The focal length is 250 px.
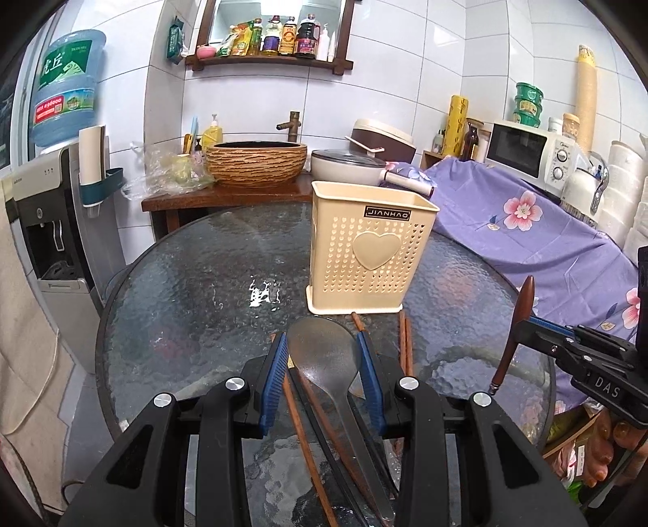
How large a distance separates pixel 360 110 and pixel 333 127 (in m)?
0.174

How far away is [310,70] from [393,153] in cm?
57.5

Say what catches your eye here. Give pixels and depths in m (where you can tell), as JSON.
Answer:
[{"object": "cream perforated utensil holder", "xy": [367, 247], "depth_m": 0.273}, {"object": "translucent grey rice paddle", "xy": [328, 357]}, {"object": "water dispenser", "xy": [53, 227]}, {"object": "basin", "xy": [255, 162], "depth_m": 0.711}, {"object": "round glass table", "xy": [182, 292]}]

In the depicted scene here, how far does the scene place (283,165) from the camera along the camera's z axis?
2.501 feet

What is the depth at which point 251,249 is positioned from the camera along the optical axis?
1.474ft

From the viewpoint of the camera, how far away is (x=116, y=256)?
71.3cm

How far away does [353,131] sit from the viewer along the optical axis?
3.319 ft

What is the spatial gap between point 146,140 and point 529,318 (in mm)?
1014

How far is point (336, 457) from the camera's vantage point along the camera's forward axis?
0.547 ft

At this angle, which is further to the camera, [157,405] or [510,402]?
[510,402]

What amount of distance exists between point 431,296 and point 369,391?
33.8 cm

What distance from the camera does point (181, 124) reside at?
88.4 centimetres

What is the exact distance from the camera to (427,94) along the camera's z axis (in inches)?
40.41

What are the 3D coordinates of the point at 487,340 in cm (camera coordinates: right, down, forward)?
(24.6, 10.1, 30.5)

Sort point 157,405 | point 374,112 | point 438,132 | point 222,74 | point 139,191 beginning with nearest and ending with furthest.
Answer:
point 157,405 < point 139,191 < point 222,74 < point 374,112 < point 438,132

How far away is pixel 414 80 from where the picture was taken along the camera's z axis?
38.18 inches

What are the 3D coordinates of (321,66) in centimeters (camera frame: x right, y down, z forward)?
(-1.0, -94.8, 85.3)

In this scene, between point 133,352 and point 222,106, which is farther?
point 222,106
